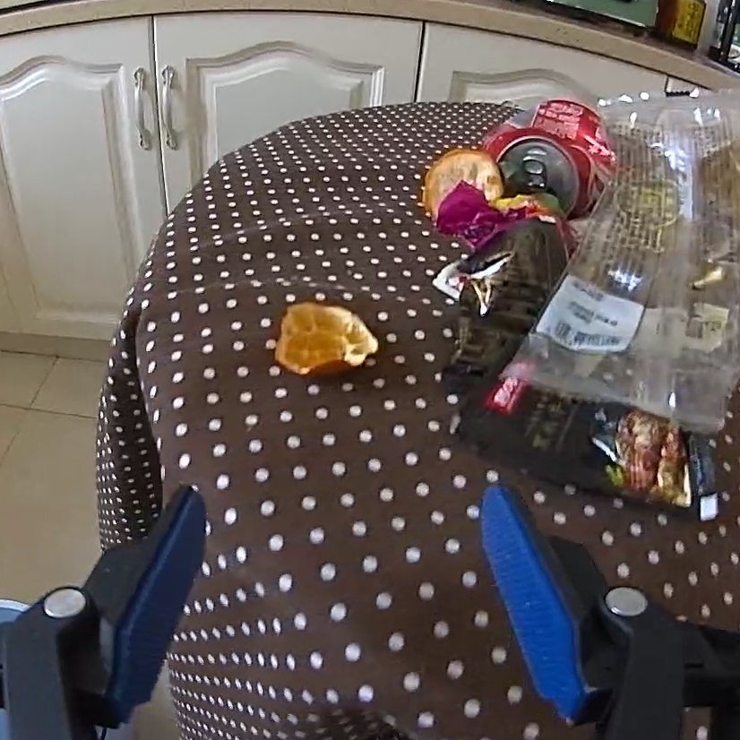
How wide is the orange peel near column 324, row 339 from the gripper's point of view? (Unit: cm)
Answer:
I'd put it at 3.6 centimetres.
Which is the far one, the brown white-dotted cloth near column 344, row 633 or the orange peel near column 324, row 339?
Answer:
The orange peel lies farther out.
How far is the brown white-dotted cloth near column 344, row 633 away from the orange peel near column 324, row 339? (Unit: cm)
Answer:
They're about 10.6 centimetres apart.
